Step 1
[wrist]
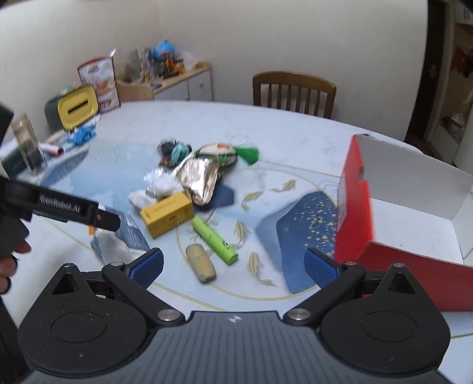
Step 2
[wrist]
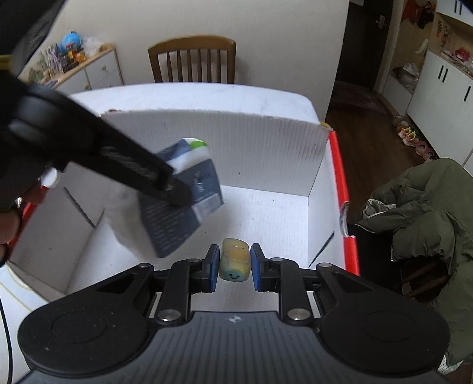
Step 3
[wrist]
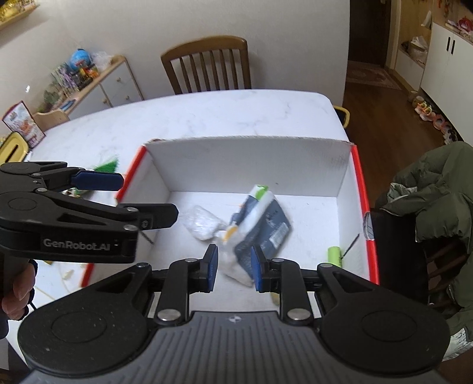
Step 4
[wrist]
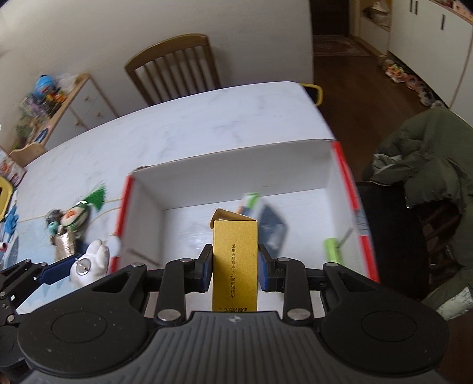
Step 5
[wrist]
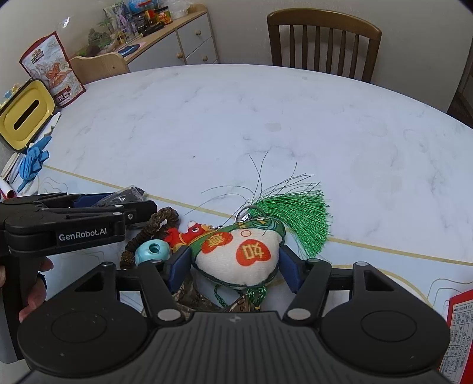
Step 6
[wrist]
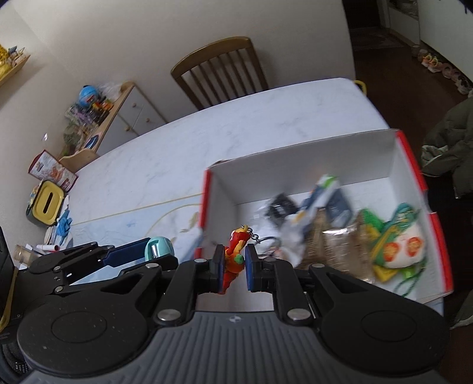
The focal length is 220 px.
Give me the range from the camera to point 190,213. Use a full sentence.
The camera is separated from point 190,213 by 0.44m.

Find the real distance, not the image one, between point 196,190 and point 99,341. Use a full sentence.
The distance separating point 196,190 and point 99,341 is roughly 0.43m.

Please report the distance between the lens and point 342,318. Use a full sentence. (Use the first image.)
Point 342,318 is at a depth of 0.05m.

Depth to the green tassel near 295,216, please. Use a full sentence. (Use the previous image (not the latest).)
In camera coordinates, the green tassel near 295,216 has a depth of 0.20m.

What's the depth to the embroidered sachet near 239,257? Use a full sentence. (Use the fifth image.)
The camera's distance to the embroidered sachet near 239,257 comes out to 0.12m.

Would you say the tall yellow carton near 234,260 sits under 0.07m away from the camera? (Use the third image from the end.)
no

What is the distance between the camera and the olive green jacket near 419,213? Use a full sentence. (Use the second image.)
The camera's distance to the olive green jacket near 419,213 comes out to 0.41m.

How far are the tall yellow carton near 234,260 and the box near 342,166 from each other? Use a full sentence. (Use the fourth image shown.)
The actual distance between the tall yellow carton near 234,260 and the box near 342,166 is close to 0.17m.

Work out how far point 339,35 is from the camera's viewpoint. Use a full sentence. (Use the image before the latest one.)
From the lens, point 339,35 is about 0.63m away.

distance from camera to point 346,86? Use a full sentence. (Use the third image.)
Measured from the camera, point 346,86 is 1.81m away.

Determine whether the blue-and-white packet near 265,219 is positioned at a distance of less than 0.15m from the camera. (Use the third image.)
no

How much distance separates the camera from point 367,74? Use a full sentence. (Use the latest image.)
The distance from the camera to point 367,74 is 1.44m.

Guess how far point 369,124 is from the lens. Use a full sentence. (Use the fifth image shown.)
In camera coordinates, point 369,124 has a depth of 0.25m.

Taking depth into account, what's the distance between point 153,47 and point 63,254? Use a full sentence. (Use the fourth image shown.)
The actual distance between point 153,47 and point 63,254 is close to 0.98m.

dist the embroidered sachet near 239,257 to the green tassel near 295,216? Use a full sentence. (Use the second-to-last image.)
The distance from the embroidered sachet near 239,257 to the green tassel near 295,216 is 0.09m.

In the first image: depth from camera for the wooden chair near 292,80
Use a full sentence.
The wooden chair near 292,80 appears at a camera distance of 1.03m.

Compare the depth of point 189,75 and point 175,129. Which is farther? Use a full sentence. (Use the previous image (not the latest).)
Seen from the camera, of point 189,75 and point 175,129 the further one is point 189,75.

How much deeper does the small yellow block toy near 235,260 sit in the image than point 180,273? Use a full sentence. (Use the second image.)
Seen from the camera, the small yellow block toy near 235,260 lies further off than point 180,273 by about 0.05m.

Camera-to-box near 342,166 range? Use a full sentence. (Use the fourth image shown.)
The range from the camera to the box near 342,166 is 0.22m.

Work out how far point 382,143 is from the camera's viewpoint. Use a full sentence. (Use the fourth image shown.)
The camera sees point 382,143 at a depth of 0.61m.

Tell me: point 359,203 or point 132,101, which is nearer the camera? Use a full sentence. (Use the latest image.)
Of point 359,203 and point 132,101, nearest the camera position is point 359,203.

